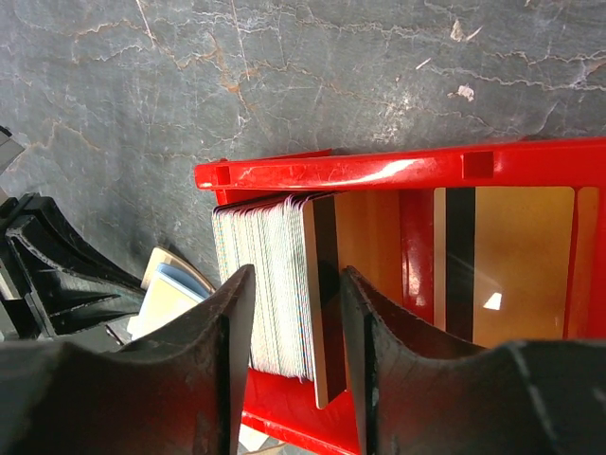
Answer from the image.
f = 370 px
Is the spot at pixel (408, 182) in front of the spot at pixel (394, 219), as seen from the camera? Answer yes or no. Yes.
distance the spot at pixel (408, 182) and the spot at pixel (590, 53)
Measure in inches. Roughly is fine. 4
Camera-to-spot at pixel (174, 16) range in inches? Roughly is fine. 9
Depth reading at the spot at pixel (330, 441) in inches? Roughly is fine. 6
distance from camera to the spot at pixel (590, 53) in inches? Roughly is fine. 5
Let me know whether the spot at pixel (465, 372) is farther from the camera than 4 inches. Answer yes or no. No.
